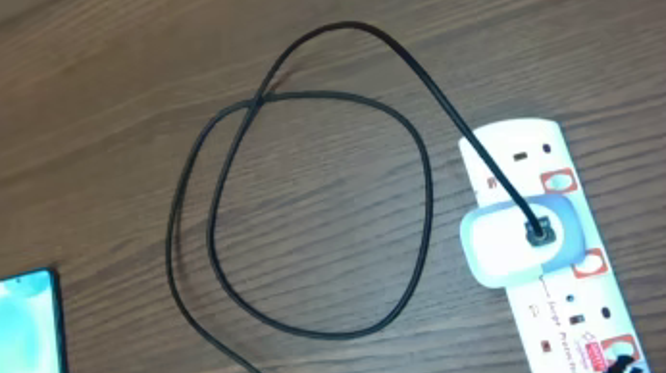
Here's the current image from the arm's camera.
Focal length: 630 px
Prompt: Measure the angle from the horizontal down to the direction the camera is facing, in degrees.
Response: 71 deg

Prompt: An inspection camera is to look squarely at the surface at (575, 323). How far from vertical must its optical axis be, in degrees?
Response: 2 deg

